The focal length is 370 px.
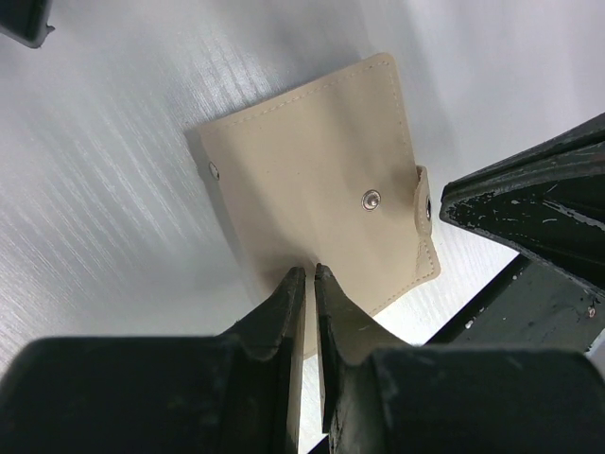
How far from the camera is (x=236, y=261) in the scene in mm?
147

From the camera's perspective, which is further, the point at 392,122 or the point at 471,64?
the point at 471,64

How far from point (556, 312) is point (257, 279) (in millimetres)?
232

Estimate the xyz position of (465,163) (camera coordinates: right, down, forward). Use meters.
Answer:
(0.085, -0.035, 0.197)

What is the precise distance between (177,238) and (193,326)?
0.036m

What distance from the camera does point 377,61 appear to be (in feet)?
0.491

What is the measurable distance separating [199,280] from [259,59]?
0.086 meters

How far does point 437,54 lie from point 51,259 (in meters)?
0.180

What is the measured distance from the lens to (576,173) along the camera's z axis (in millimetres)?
106

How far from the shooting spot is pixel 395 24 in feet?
0.525

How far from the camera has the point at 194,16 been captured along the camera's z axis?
123mm

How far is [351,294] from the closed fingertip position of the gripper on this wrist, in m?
0.030

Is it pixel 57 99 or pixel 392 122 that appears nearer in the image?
pixel 57 99

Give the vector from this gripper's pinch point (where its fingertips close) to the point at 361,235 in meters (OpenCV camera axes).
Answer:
(0.023, -0.016, 0.012)

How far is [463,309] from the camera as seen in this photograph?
0.724 ft

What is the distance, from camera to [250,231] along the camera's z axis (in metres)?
0.142

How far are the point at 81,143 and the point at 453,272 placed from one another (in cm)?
18.8

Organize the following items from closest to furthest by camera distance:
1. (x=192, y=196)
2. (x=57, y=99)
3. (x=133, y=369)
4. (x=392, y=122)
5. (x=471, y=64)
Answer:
(x=133, y=369)
(x=57, y=99)
(x=192, y=196)
(x=392, y=122)
(x=471, y=64)

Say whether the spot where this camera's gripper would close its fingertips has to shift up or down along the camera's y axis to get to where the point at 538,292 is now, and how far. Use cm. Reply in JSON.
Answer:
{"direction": "down", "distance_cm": 2.5}

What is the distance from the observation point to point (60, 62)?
4.29 inches

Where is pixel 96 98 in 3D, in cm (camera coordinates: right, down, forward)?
(-6.6, -4.1, 11.5)

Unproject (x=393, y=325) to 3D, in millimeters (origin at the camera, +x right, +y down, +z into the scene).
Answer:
(46, 52, 196)

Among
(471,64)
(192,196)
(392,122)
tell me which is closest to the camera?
(192,196)

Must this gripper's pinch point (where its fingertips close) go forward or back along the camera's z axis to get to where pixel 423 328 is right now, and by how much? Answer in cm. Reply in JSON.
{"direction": "forward", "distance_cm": 5.8}

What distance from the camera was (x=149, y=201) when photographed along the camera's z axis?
12.8 cm

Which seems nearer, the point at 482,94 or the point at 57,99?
the point at 57,99

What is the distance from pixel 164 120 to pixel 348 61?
78 mm
